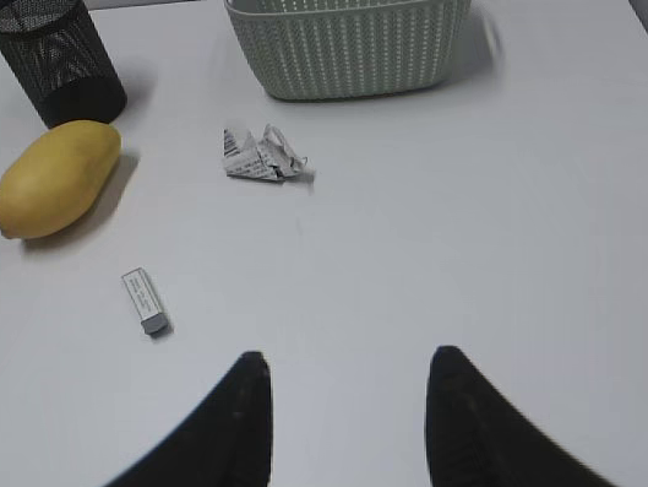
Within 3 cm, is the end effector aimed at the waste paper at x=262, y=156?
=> no
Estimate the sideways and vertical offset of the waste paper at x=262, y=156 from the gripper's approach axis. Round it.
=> left 6 cm, then down 4 cm
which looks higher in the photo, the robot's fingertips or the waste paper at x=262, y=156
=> the waste paper at x=262, y=156
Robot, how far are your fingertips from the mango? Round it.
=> around 37 cm
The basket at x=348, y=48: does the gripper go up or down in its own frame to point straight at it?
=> up
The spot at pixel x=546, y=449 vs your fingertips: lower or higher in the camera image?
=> lower
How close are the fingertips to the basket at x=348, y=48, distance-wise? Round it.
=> around 40 cm
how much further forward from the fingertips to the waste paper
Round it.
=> around 37 cm
